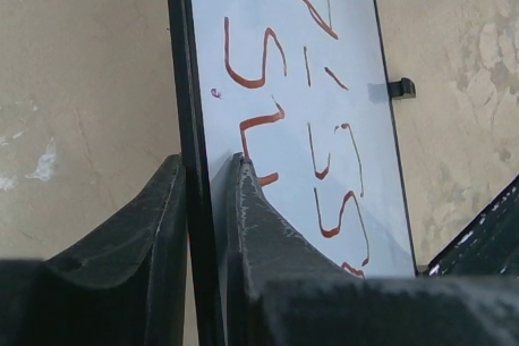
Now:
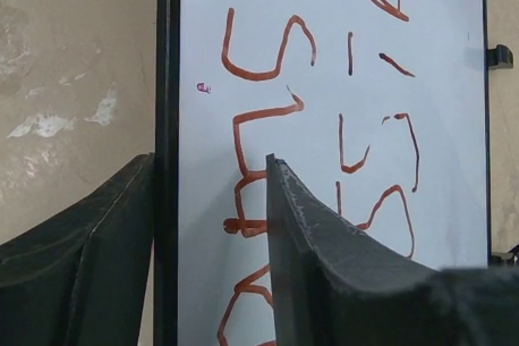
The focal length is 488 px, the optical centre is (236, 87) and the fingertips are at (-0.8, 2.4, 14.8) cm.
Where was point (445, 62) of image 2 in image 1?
[365, 79]
